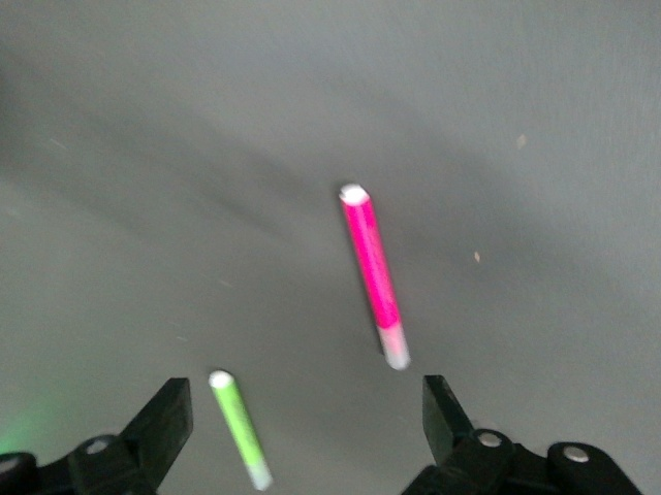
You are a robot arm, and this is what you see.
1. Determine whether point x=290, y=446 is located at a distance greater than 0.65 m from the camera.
no
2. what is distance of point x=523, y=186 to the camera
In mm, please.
Roughly 224 mm.
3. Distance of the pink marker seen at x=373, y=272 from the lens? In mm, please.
That's 247 mm.
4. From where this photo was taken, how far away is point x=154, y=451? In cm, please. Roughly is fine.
Around 12 cm.
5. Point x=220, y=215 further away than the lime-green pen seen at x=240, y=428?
no
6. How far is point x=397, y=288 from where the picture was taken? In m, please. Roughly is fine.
Close to 0.26 m.
